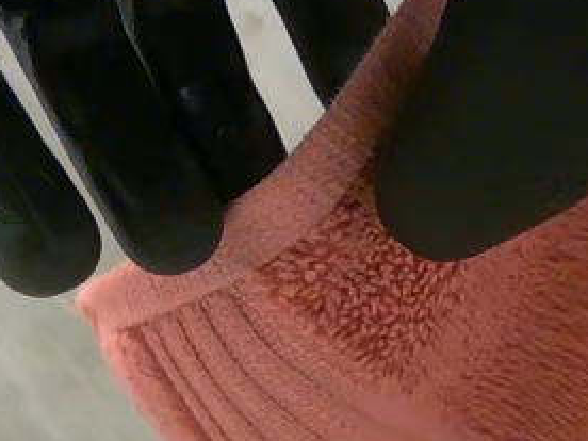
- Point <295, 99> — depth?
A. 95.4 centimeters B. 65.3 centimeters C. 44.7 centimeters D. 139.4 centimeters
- B.
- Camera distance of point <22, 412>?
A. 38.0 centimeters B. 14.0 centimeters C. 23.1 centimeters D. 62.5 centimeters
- D.
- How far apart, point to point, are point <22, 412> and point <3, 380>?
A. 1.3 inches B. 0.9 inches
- A.
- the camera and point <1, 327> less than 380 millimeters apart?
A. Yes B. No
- B.
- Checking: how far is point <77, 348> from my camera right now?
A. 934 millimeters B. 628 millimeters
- B.
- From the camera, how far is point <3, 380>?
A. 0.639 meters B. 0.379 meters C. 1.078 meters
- A.
